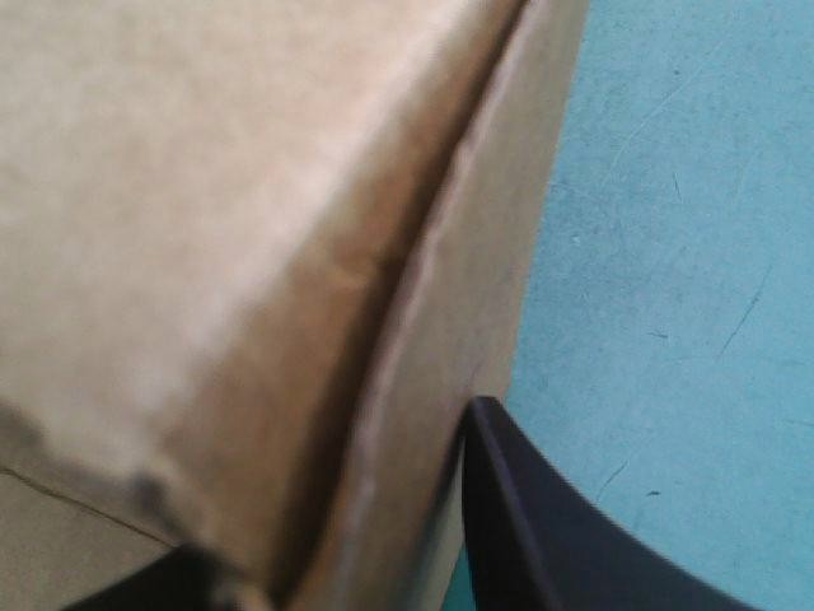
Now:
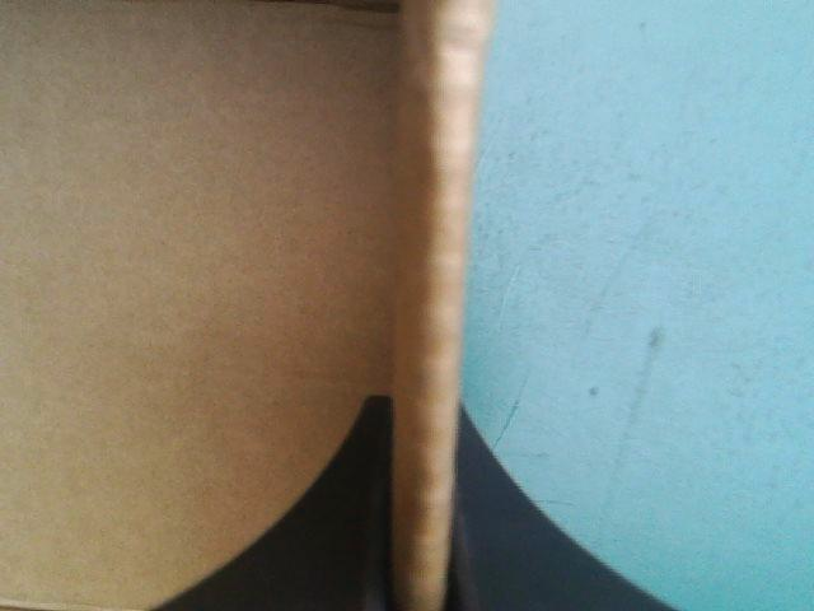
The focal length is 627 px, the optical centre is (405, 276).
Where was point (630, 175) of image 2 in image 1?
out of view
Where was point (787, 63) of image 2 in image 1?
out of view
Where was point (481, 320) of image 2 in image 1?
[709, 201]
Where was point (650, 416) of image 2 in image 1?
out of view
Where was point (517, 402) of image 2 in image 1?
[752, 299]
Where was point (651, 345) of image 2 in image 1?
out of view
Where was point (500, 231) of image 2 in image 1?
[736, 113]
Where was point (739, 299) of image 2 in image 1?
out of view
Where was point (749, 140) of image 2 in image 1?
out of view
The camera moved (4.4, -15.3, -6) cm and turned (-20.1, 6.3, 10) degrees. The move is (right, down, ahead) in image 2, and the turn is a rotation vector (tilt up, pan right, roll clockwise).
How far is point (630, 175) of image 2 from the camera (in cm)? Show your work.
Match in image 1: out of view, so can't triangulate
Depth by eye ~ 28.9 cm
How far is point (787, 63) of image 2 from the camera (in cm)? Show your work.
Match in image 1: out of view, so can't triangulate
Depth by eye ~ 28.6 cm
